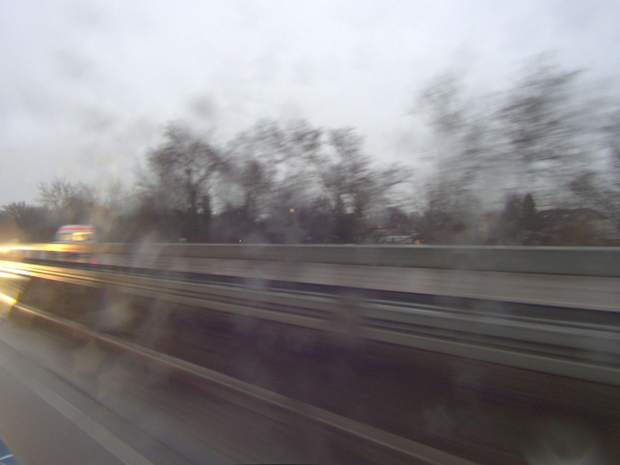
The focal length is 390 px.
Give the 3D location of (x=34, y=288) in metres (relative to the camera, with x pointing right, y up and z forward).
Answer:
(-7.82, -1.53, 10.39)

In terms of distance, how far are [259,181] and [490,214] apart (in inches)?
598

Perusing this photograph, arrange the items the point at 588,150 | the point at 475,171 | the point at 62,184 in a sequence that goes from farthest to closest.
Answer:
the point at 62,184, the point at 475,171, the point at 588,150

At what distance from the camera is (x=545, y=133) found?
59.0ft

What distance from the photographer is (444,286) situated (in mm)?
3413

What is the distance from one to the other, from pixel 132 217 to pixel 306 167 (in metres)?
24.9

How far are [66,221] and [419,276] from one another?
6373 centimetres

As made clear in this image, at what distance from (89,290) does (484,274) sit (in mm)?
9386

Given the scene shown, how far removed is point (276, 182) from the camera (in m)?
27.7

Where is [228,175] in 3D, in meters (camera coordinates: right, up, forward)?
(-7.05, 4.77, 32.88)

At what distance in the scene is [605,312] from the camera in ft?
10.4

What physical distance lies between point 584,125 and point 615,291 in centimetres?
1627

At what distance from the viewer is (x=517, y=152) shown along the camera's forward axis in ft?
56.7

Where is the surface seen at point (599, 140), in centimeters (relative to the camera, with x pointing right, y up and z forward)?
(1057, 327, 1504)

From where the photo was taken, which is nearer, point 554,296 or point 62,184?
point 554,296

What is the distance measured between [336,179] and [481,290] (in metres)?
22.4

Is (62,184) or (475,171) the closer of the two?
(475,171)

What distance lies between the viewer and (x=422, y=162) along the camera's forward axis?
20.8 metres

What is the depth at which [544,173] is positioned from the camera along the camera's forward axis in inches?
831

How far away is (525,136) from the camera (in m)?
18.6

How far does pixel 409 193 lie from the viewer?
842 inches

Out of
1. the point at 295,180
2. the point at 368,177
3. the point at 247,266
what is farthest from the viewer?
the point at 295,180

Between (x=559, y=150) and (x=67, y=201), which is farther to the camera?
(x=67, y=201)
